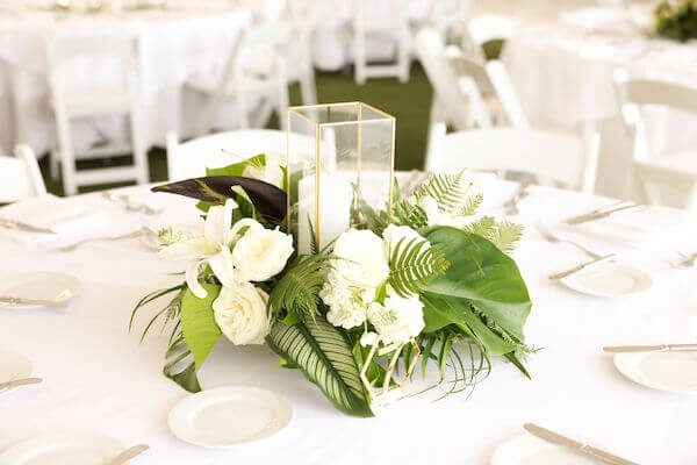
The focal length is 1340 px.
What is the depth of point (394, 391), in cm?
165.1
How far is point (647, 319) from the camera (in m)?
1.92
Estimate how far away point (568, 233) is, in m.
2.27
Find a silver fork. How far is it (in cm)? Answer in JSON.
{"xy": [99, 238], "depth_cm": 221.9}
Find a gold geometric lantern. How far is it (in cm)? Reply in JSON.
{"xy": [336, 167], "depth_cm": 168.5}
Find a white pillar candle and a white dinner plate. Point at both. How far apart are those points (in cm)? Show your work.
White pillar candle: at (328, 208), depth ≈ 170.6 cm
White dinner plate: at (229, 416), depth ≈ 165.1 cm
Offset in the image plane ≈ 28.5 cm
Depth offset = 170.6 − 165.1 = 5.5 cm
Total distance = √(offset in the image plane² + depth offset²) = √(28.5² + 5.5²) = 29.0 cm
